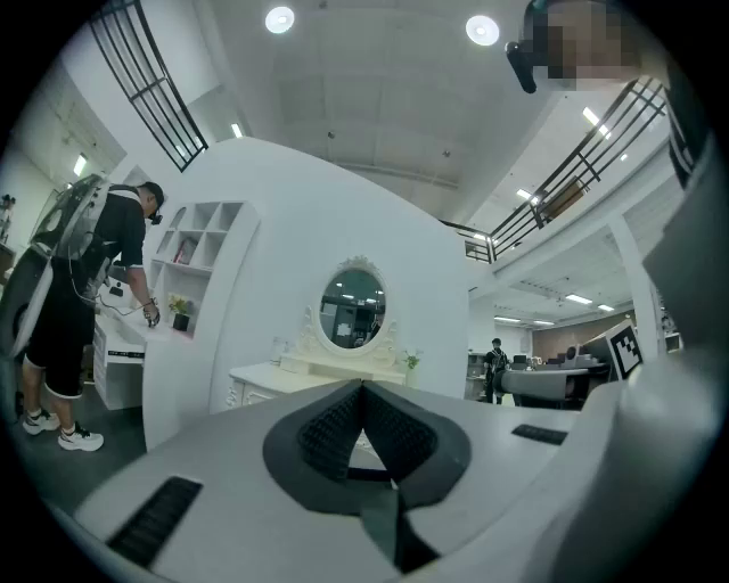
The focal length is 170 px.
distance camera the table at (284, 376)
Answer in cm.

80.0

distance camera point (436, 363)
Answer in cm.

110.5

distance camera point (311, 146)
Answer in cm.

386.2

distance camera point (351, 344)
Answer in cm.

113.3

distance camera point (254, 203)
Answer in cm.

147.3

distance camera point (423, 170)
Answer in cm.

436.6

